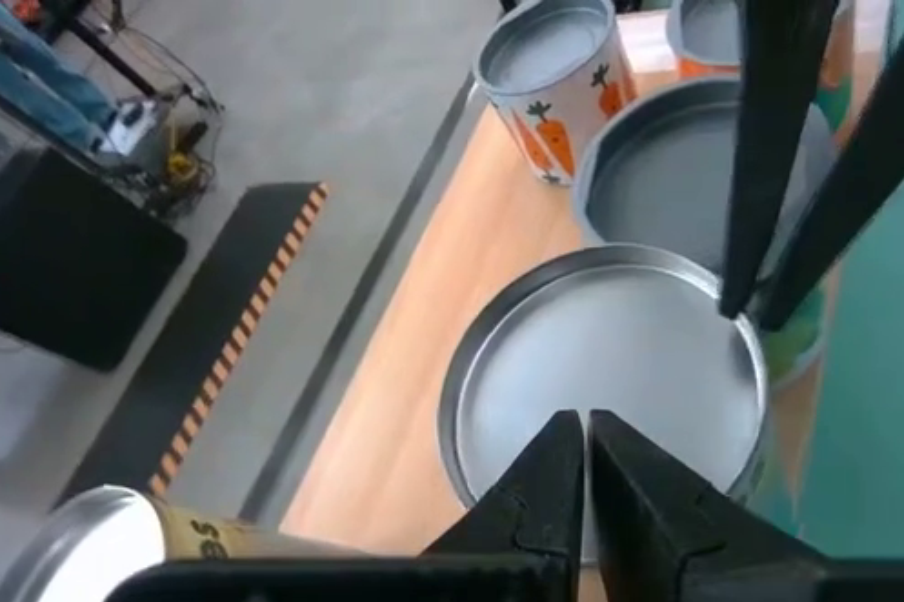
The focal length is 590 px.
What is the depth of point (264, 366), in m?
1.812
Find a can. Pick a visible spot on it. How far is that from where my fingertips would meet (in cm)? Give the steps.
Where the fingertips would meet: at (585, 436), depth ≈ 11.0 cm
Can: at (552, 70), depth ≈ 25.0 cm
Ahead = object depth − fingertip depth = 25.0 − 11.0 = 14.0 cm
Right of the fingertips ≈ -0.1 cm
Down from the fingertips ≈ -13.1 cm
Distance = √(ahead² + right² + down²) = √(14.0² + (-0.1)² + (-13.1)²) = 19.2 cm
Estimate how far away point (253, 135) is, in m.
2.563
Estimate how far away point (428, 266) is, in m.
0.293
